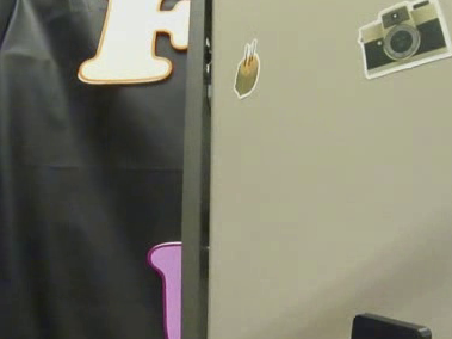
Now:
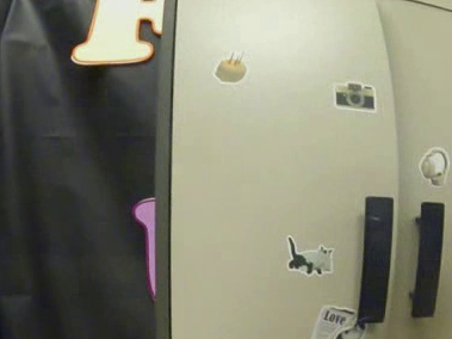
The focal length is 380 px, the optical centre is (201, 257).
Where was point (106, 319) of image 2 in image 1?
out of view
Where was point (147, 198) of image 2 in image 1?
[164, 242]
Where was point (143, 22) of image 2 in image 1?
[160, 34]
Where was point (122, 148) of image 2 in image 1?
[136, 181]
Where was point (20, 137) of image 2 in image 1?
[21, 166]
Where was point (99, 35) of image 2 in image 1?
[110, 49]
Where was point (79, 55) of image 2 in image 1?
[87, 73]
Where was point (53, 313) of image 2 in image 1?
out of view
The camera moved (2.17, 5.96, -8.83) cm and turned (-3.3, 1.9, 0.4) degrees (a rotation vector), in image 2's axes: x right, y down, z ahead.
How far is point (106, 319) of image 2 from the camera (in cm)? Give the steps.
In image 1: out of view, so can't triangulate
Depth ≈ 77.6 cm
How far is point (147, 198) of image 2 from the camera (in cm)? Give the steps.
In image 1: (164, 242)
Lens distortion: too large to triangulate
Depth ≈ 73.1 cm
